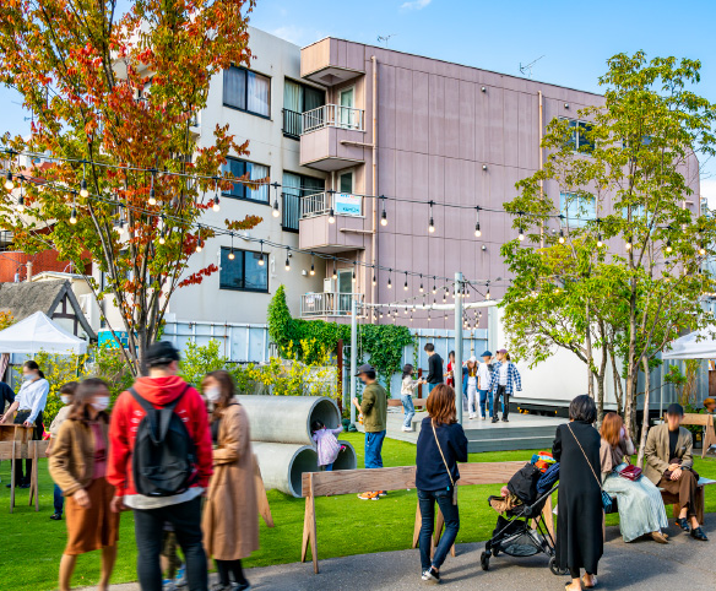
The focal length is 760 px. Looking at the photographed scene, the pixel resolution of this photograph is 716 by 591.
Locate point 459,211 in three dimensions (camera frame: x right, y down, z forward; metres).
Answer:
(4.02, -3.34, 30.21)

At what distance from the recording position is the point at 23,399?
11.3 meters

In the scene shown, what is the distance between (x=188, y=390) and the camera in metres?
5.37

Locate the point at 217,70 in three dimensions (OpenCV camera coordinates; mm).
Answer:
(-2079, -3333, 11282)

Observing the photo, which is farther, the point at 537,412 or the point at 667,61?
the point at 537,412

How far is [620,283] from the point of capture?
42.9 feet

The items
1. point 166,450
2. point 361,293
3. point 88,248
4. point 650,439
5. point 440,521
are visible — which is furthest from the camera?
point 361,293

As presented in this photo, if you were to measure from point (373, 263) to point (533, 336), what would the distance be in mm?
11646

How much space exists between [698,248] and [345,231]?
51.1 feet

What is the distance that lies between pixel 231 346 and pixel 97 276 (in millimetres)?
8006

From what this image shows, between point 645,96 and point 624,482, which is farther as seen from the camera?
point 645,96

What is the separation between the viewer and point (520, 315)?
1461 centimetres

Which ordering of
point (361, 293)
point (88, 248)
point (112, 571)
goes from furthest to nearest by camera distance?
point (361, 293) > point (88, 248) > point (112, 571)

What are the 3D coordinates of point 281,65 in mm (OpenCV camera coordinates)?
(-2879, -8642, 28596)

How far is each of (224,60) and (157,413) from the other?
7300 mm

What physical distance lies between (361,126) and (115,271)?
18.6 m

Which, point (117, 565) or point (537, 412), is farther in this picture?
point (537, 412)

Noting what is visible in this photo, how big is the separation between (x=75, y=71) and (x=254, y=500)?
706cm

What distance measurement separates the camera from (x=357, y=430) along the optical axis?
19.7 m

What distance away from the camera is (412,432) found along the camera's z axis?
1737cm

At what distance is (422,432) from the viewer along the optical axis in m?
6.84

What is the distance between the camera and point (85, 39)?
425 inches

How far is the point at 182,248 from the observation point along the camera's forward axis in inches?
450
